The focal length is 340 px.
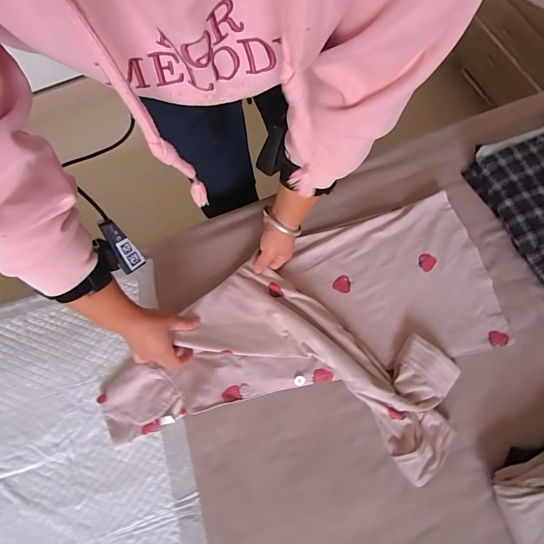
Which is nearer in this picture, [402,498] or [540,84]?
[402,498]

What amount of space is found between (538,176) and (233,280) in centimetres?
53.2

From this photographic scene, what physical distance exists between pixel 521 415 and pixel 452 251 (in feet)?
0.86

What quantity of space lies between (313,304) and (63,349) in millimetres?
415

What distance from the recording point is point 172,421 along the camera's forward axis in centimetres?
52.1

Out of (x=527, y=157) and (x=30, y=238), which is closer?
(x=30, y=238)

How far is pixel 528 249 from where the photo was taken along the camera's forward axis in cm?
53.5

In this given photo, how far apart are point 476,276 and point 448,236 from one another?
77 mm

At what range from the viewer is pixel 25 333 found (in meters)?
0.58

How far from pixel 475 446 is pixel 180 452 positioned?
432mm

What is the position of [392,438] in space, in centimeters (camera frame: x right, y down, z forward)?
(17.4, 23.9, 48.9)

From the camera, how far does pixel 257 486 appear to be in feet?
1.62

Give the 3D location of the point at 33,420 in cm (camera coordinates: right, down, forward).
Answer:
(-36.3, 22.7, 53.1)

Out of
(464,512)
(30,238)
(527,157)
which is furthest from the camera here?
(527,157)

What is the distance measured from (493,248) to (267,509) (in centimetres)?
53.7

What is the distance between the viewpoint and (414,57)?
0.28 m

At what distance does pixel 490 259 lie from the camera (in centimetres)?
55.9

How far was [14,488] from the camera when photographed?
510 millimetres

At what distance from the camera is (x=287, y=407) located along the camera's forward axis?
517 mm

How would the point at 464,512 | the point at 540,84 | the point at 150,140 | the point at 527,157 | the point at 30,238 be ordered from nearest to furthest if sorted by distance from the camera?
the point at 150,140
the point at 30,238
the point at 464,512
the point at 527,157
the point at 540,84

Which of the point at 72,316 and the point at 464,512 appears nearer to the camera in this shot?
the point at 464,512

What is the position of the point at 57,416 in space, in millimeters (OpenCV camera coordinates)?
(-328, 222, 533)

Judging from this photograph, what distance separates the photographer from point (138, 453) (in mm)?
518
